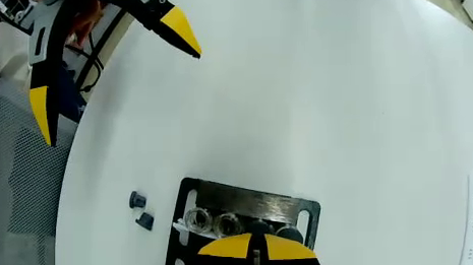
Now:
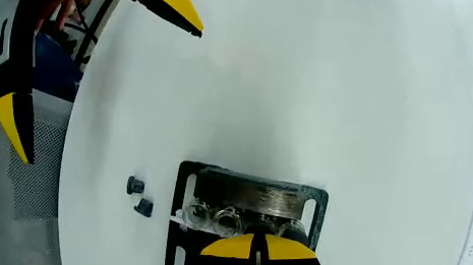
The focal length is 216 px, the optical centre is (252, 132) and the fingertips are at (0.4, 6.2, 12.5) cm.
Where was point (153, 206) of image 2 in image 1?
[153, 220]
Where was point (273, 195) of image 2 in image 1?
[269, 201]
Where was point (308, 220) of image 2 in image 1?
[303, 229]
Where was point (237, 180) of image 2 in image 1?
[235, 188]
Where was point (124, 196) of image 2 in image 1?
[126, 209]
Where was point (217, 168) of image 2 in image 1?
[215, 181]
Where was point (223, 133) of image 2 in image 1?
[218, 148]
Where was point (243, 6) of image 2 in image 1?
[236, 36]
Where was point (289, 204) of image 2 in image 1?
[284, 209]
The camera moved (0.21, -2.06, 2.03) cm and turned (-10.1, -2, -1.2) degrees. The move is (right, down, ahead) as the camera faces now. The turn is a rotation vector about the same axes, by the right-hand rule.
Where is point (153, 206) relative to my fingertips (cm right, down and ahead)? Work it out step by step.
Same point in image 1: (153, 220)
Lens distortion: too large to triangulate
Depth by eye ≈ 18.7 cm
Right of the camera ≈ -9.8 cm
Down from the camera ≈ 7.3 cm
From the fingertips = (right, down, depth) − fingertips = (-9.8, 7.3, 18.7) − (0.4, 6.2, 12.5) = (-10.2, 1.1, 6.2) cm
Between the fingers? no
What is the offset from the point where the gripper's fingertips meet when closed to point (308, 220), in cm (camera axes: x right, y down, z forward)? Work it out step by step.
Same point in image 1: (303, 229)
Lens distortion: noticeable, but triangulation still works here
Corrected for the turn = (303, 229) rotated by (10.1, 2, 1.2) degrees = (306, 188)
Disparity in y = 188 − 220 = -32 px
Pixels from centre = 188 − 132 = 56 px
Depth = (focal length × move down − pixels from centre × move ahead) / disparity = (216 × (-2.06) − 56 × 2.03) / (-32) = (-444.96 − 113.68) / (-32) = -558.64 / (-32) = 17.5 cm
Right of the camera ≈ 5.0 cm
Down from the camera ≈ 7.9 cm
From the fingertips = (right, down, depth) − fingertips = (5.0, 7.9, 17.5) − (0.4, 6.2, 12.5) = (4.6, 1.7, 5.0) cm
Between the fingers? no
